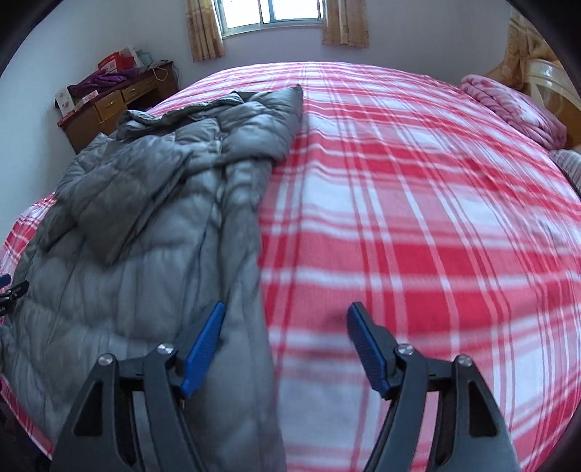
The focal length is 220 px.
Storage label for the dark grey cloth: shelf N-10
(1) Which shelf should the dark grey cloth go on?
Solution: It should go on shelf N-10.
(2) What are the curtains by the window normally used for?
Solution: They are normally used to block light and give privacy.
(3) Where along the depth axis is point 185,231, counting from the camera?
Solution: 14.5cm
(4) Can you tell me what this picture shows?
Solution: A bedroom with a bed covered in red-and-white patterned fabric, a rumpled dark grey cloth lying on it, a wooden cabinet and a curtained window behind, and black and blue gripper fingers in the foreground.
